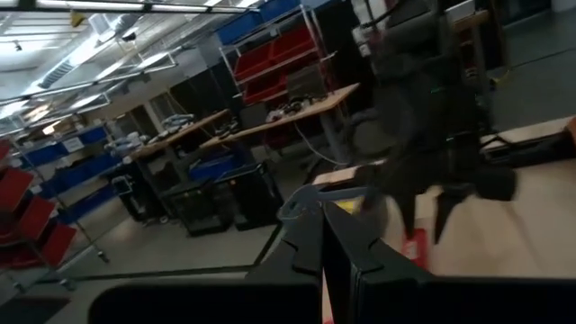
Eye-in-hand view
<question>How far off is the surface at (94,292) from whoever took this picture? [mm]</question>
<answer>Somewhere near 2716 millimeters.</answer>
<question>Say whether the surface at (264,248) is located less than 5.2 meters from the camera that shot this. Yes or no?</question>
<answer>Yes</answer>
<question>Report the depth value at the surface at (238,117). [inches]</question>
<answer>The depth is 125.0 inches.</answer>
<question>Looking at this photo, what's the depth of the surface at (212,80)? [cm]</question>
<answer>Roughly 429.2 centimeters from the viewpoint.</answer>
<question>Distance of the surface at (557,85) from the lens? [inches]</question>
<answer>It's about 105.5 inches away.</answer>
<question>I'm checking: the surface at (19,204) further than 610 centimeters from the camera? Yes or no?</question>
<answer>No</answer>
